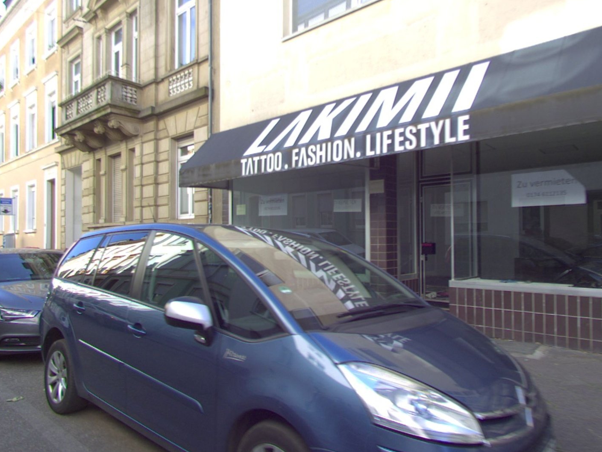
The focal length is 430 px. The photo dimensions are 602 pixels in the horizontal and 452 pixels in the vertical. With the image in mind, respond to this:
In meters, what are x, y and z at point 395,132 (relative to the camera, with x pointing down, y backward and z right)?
(-1.14, -5.32, 1.19)

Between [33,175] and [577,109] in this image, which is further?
[33,175]

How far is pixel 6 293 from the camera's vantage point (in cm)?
542

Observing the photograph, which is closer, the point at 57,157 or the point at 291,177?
the point at 291,177

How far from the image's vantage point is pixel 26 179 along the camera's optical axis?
1926 centimetres

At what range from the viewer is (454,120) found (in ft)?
16.0

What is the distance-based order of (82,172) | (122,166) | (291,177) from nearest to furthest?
(291,177)
(122,166)
(82,172)

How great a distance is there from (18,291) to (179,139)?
6.46 m

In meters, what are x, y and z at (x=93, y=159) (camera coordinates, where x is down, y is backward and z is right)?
(-2.09, -13.95, -6.68)

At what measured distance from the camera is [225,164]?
7569 millimetres

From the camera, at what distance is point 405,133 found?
521 centimetres

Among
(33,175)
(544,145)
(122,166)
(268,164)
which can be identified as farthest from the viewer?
(33,175)

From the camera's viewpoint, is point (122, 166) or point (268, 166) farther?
point (122, 166)

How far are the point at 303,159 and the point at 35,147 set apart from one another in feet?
54.9

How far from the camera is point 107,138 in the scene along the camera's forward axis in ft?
43.8

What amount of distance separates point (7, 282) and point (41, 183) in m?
13.9

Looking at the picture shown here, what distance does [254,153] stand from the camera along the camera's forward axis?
7.08m

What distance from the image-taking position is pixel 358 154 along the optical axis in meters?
5.62

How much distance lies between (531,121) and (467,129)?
656mm

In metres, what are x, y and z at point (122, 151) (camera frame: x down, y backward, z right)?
(-2.11, -12.55, -5.17)

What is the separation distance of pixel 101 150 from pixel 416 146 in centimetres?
1136

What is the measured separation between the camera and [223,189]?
956cm

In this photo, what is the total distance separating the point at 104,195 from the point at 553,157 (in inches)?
489
